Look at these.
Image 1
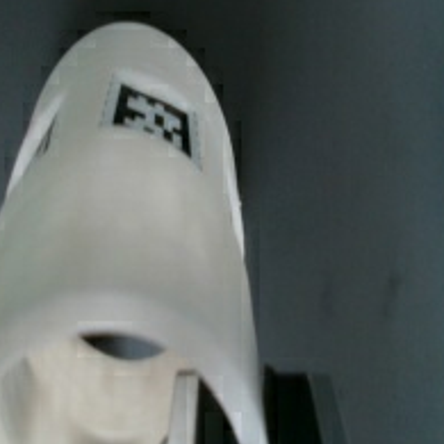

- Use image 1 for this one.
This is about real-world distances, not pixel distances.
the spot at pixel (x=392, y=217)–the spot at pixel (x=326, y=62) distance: 5.1 cm
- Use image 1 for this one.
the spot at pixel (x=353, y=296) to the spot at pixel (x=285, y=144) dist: 5.5 cm
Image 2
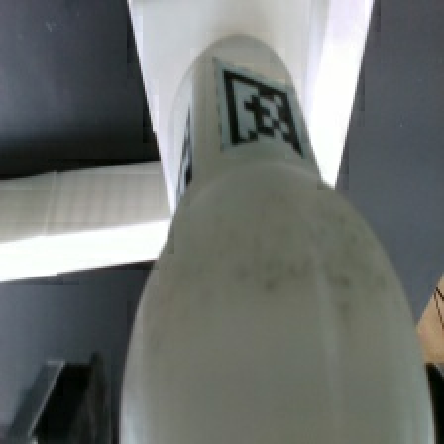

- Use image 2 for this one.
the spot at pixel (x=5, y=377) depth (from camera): 29.6 cm
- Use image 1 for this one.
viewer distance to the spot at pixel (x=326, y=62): 14.9 cm
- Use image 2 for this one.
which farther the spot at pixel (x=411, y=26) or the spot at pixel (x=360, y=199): the spot at pixel (x=360, y=199)
